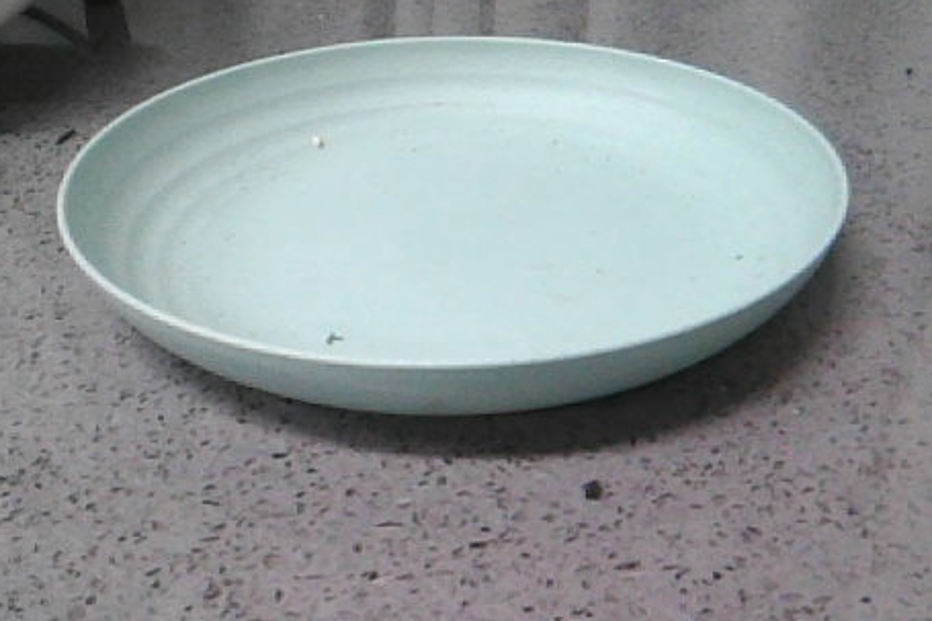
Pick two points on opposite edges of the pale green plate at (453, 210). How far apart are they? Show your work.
Actual span ≈ 18.2 cm
Opposite edges: (58, 226), (842, 226)
Apparent span = 842 − 58 = 784 px
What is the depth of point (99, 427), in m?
0.219
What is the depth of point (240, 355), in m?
0.198
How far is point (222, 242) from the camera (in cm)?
27.8
